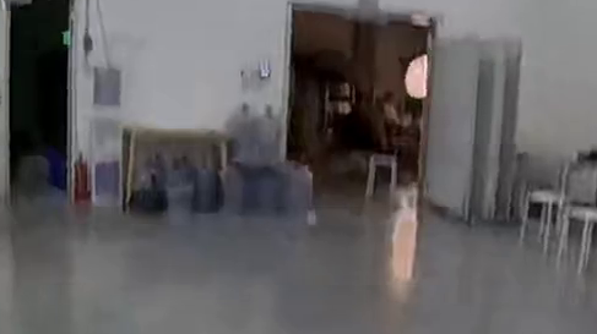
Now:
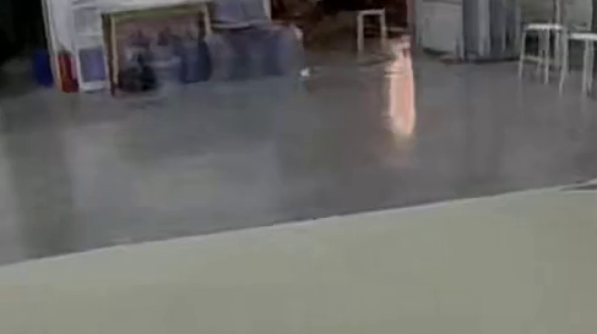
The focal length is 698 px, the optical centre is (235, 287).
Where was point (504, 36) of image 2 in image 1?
[509, 200]
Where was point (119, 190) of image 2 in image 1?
[117, 314]
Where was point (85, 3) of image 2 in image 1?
[108, 116]
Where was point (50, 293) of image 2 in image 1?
out of view
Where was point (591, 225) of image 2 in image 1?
out of view
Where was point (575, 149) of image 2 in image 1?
[562, 329]
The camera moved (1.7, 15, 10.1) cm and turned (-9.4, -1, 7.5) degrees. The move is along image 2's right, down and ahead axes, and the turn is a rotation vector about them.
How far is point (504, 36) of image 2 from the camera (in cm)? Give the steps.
Match in image 1: (509, 200)
Lens distortion: too large to triangulate
Estimated depth ≈ 629.7 cm
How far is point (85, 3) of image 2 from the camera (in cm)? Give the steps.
Match in image 1: (108, 116)
Lens distortion: too large to triangulate
Estimated depth ≈ 611.6 cm
